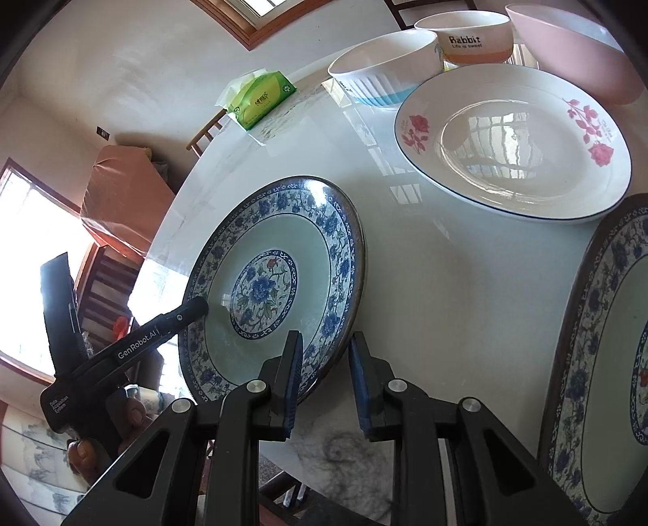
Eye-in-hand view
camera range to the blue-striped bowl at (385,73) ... 0.140 metres
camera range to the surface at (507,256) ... 0.099 metres
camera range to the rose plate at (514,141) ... 0.114 metres
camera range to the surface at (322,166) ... 0.213 metres
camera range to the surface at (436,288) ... 0.116 metres
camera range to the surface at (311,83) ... 0.365 metres
